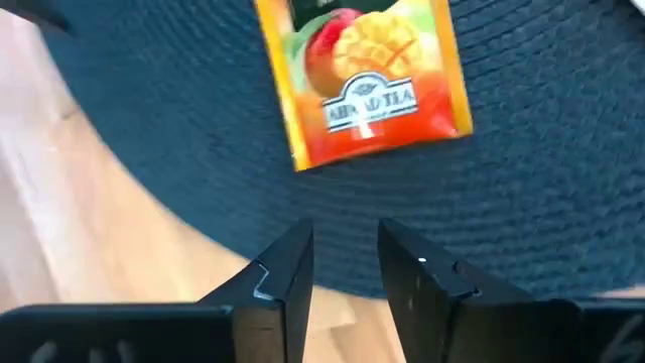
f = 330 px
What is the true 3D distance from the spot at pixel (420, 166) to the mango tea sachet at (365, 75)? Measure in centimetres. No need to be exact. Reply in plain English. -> The estimated distance from the mango tea sachet at (365, 75) to the spot at pixel (420, 166) is 4 cm.
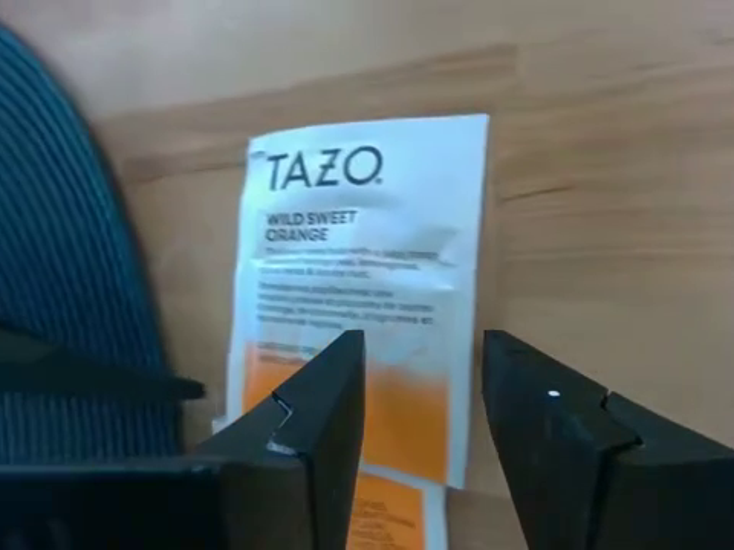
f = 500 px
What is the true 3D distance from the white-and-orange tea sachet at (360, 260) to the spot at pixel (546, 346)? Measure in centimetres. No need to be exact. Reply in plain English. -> The estimated distance from the spot at pixel (546, 346) to the white-and-orange tea sachet at (360, 260) is 5 cm.
